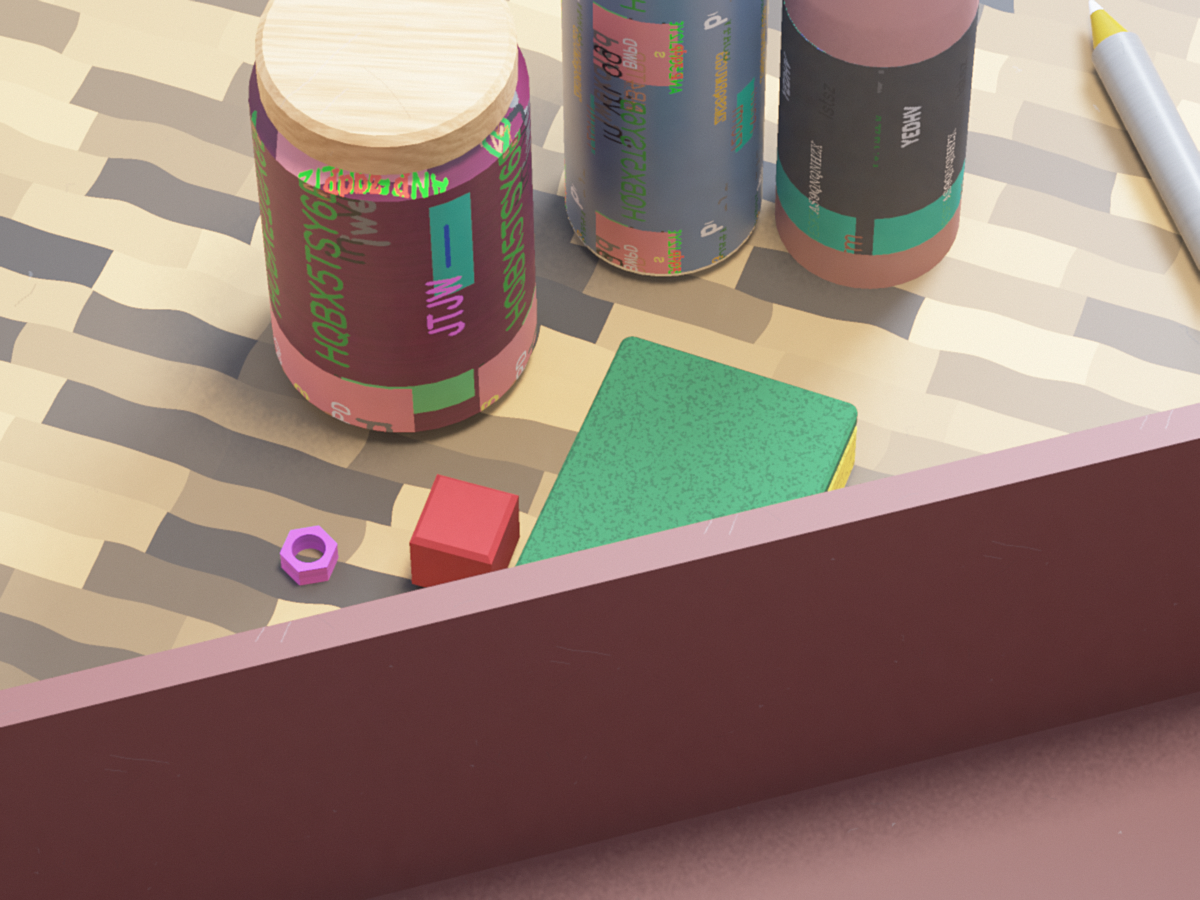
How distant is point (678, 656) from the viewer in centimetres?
115.4

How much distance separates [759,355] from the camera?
130.1 centimetres

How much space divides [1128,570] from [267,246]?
23.8cm

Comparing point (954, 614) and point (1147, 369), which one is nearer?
point (954, 614)

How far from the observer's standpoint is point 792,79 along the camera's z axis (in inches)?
49.66

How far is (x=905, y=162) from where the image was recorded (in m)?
1.27

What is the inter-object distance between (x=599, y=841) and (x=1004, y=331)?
19.0 cm

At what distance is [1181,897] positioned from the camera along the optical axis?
1204 millimetres

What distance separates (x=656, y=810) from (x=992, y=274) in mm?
194

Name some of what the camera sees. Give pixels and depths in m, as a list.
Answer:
- cube (463,532): 1.244 m
- nut (304,542): 1.265 m

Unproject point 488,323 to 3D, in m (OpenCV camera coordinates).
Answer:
(-0.028, -0.032, 1.256)

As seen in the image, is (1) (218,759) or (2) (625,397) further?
(2) (625,397)

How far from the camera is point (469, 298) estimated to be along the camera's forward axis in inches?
48.88

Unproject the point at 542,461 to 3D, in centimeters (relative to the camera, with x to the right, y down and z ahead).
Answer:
(-1.5, 0.3, 128.2)

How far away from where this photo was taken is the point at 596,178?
4.222 feet

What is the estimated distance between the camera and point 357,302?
1.24 m

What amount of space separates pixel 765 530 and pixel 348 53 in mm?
169
